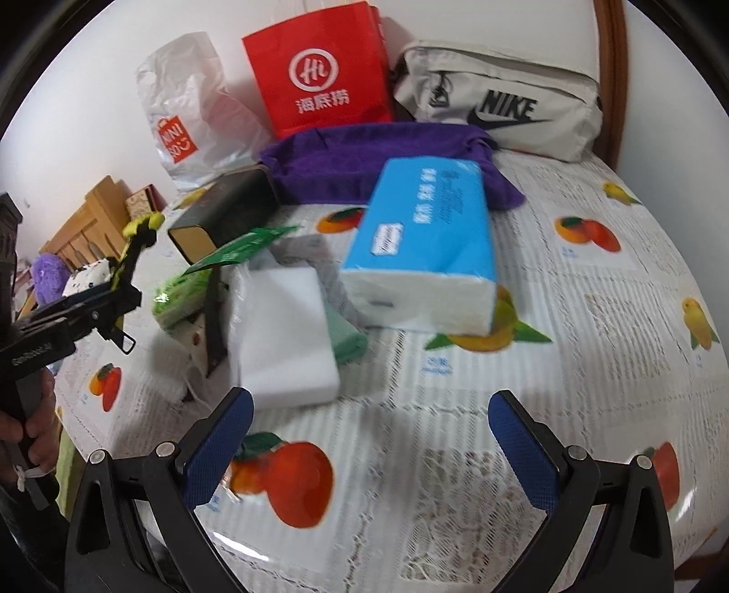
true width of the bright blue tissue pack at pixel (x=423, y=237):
3.4 in
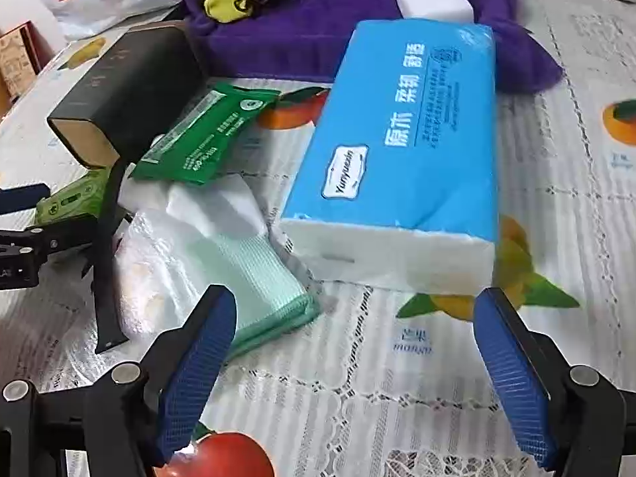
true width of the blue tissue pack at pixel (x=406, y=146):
3.4 in
